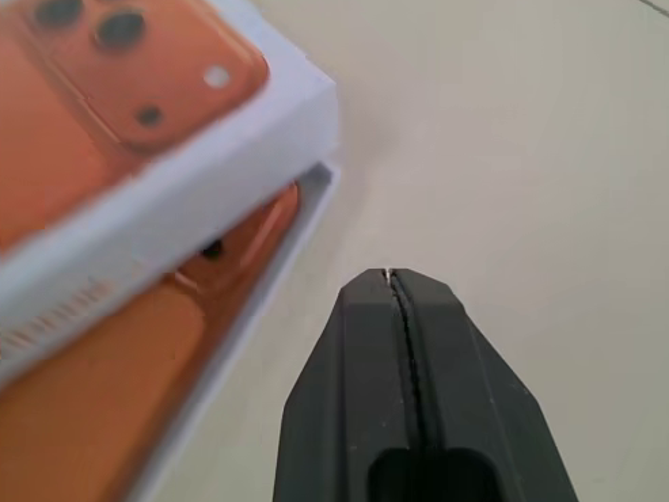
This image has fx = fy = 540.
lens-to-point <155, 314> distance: 151 mm
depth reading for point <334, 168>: 188 mm
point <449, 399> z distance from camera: 62 mm
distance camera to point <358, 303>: 78 mm
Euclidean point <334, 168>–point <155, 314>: 78 mm
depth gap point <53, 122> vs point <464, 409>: 76 mm
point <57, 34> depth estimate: 148 mm
